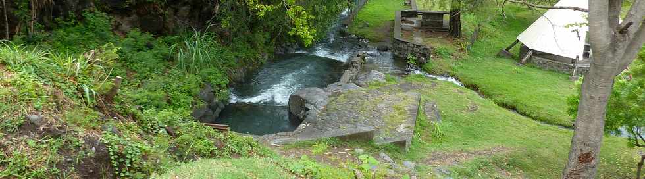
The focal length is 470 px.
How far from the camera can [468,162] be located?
9.88 m

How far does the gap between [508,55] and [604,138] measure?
9.06 metres

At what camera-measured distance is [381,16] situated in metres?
30.2

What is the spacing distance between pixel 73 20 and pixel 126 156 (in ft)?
29.3

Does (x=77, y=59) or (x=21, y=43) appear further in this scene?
(x=21, y=43)

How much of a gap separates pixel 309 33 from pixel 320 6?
3.94 meters

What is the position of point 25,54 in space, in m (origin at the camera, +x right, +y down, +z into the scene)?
(-4.26, -0.50, 6.77)

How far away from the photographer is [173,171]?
5.63 metres

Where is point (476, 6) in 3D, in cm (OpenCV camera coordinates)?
(609, -328, 1858)

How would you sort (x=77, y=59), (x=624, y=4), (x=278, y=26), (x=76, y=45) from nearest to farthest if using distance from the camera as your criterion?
(x=77, y=59), (x=76, y=45), (x=624, y=4), (x=278, y=26)

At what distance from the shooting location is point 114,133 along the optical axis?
6086mm

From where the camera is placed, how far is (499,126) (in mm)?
13227

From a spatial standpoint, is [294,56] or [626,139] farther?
[294,56]

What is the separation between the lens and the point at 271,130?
40.8 ft

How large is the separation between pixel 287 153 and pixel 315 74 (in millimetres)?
8749

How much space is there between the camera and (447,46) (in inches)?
859

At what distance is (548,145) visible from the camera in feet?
39.4

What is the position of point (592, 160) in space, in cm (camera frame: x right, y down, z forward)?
(512, 135, 893)

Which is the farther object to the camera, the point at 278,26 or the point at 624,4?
the point at 278,26

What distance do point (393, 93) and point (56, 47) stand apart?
9.06 metres

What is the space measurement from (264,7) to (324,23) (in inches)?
252

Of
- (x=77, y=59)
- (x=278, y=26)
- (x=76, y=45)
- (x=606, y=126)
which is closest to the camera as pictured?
(x=77, y=59)

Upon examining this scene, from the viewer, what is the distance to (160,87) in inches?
468
